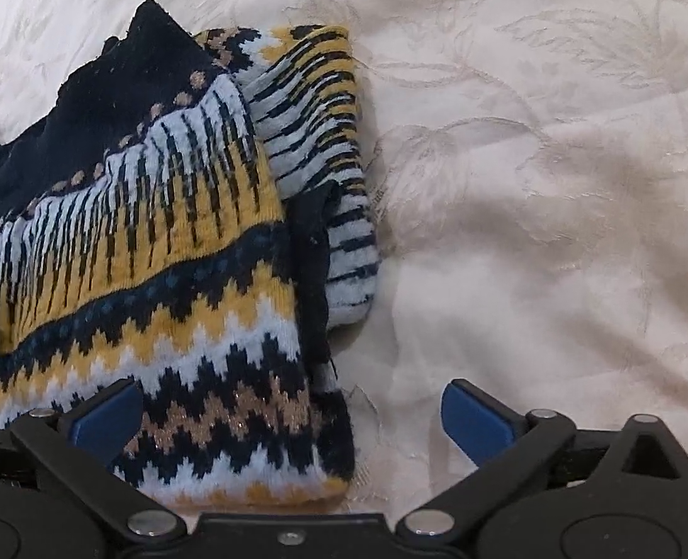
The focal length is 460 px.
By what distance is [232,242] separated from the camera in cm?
17.9

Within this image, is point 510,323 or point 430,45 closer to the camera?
point 510,323

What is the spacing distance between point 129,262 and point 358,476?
0.134 metres

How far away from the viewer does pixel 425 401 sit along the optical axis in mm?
155

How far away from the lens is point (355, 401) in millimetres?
163

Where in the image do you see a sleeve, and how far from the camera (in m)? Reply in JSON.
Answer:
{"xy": [338, 167], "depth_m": 0.178}

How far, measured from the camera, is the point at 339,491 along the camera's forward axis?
0.490ft

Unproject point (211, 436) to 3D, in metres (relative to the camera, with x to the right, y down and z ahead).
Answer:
(-0.048, 0.058, 0.162)

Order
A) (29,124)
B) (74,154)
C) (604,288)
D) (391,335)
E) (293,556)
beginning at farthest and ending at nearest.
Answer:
1. (29,124)
2. (74,154)
3. (391,335)
4. (604,288)
5. (293,556)

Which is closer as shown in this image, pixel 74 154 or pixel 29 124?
pixel 74 154

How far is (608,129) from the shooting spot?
0.483 feet

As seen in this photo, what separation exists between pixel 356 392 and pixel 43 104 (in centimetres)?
33.0

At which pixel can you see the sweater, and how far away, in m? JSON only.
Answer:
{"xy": [175, 267], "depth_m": 0.185}

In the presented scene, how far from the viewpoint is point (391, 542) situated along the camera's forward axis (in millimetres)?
54

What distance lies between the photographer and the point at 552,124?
0.159 m

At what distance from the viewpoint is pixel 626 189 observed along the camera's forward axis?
14.1 cm

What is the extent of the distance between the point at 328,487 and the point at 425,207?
0.350ft

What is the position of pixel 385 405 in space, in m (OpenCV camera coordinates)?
(0.015, 0.043, 0.159)

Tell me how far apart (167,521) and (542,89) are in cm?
18.4
